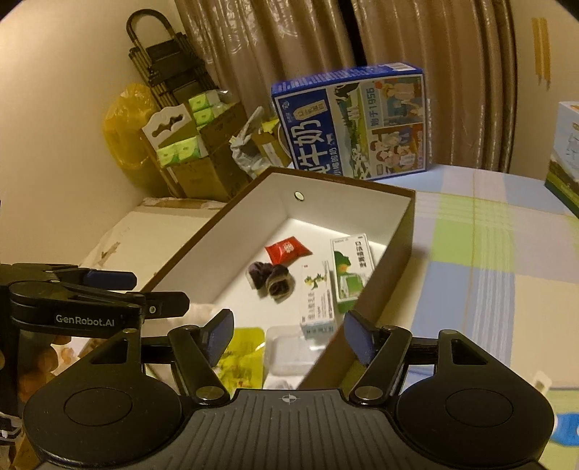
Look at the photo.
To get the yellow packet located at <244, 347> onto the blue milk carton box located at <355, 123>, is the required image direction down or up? Up
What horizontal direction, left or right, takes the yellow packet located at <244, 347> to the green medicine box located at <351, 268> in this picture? Right
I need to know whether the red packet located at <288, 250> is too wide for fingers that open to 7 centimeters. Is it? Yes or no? No
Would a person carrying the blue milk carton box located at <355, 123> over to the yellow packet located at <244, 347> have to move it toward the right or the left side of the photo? Left
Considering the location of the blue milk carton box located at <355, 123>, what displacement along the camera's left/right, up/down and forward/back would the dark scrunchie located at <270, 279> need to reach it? 14.4 centimeters to the right / 26.5 centimeters up / 6.5 centimeters forward
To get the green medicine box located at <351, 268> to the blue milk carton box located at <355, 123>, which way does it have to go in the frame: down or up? Up
